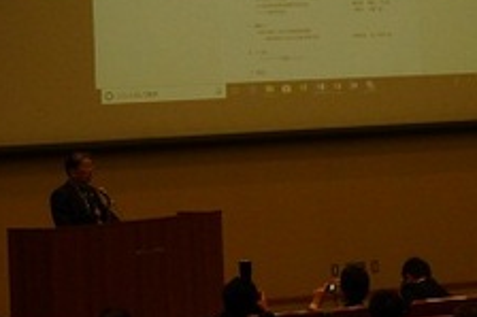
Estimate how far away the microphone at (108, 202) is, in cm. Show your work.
Opposite edges: (103, 187), (112, 222)
True span parallel to the image plane ≈ 25.3 cm
Span in the image = √((112 - 103)² + (222 - 187)²) = 36 px
Focal length ≈ 2020 px
Distance = focal length · true span / span in the image = 2020 · 25.3 / 36 = 1419.6 cm
